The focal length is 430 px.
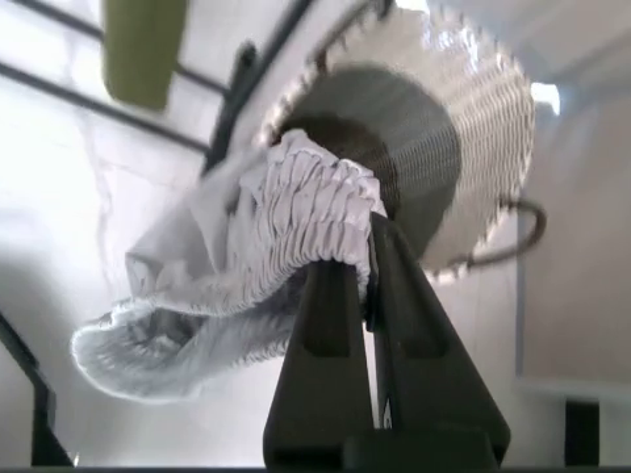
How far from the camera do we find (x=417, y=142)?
0.84 meters

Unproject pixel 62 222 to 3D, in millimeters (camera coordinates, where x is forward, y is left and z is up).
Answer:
(738, 439, 24)

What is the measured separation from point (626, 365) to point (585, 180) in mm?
492

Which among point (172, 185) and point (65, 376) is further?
point (172, 185)

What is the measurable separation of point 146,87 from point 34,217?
0.38 m

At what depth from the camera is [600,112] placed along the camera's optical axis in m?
1.18

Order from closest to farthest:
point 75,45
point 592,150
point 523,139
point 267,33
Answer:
point 523,139, point 75,45, point 267,33, point 592,150

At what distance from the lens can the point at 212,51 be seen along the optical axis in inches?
36.18

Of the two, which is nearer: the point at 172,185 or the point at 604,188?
the point at 172,185

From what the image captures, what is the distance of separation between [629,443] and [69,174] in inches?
54.79

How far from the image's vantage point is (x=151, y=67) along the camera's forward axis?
0.47m

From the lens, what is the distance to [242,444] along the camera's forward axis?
799mm

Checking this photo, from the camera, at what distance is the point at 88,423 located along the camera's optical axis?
706 millimetres

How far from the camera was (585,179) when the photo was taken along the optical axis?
3.748 ft

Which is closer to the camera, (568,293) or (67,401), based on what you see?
(67,401)

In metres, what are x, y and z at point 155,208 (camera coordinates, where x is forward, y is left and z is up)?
(0.809, 0.302, 0.054)

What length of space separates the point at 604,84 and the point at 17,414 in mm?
1517

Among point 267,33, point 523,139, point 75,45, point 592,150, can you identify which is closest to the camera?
point 523,139

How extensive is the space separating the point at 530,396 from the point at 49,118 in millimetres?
1304

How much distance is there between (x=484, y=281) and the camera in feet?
3.75

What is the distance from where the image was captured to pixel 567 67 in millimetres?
1322

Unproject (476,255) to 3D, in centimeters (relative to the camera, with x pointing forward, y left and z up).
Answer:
(51.6, -19.7, -2.3)

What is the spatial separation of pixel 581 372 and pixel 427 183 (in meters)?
0.64
